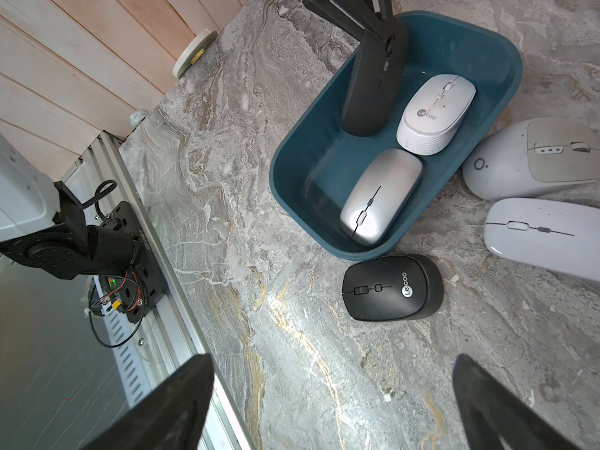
Q1. Determine how far the end effector tips are from the grey mouse at [389, 179]. Give it in meters. No need to be exact.
A1. 0.21

Q2. Is the gripper lined up with the black mouse at [391, 287] to within 0.04 meters? (Y/N)
A2. N

Q3. how much left or right till im lined up with the white mouse at [574, 239]
Give it in meters. No need to be exact.
A3. 0.20 right

Q4. For the dark teal plastic storage box at [320, 161], what's the left/right correction for the gripper? Give it in meters. No need to be exact.
A4. 0.02 left

Q5. Along the gripper's pointing direction, how far is the fingertip plane from the white mouse at [574, 239]? Give it in meters. No need to be exact.
A5. 0.12

